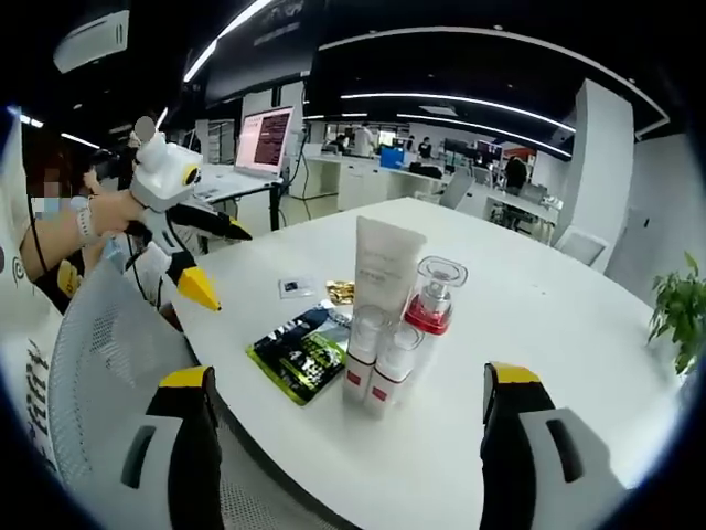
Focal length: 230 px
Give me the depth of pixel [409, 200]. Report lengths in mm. 1158 millimeters
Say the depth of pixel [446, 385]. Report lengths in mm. 249 millimeters
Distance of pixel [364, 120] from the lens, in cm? 470.1 centimeters
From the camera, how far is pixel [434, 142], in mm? 4549 millimeters
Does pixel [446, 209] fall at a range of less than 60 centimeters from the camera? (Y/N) N
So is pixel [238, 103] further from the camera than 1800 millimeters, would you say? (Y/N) Y
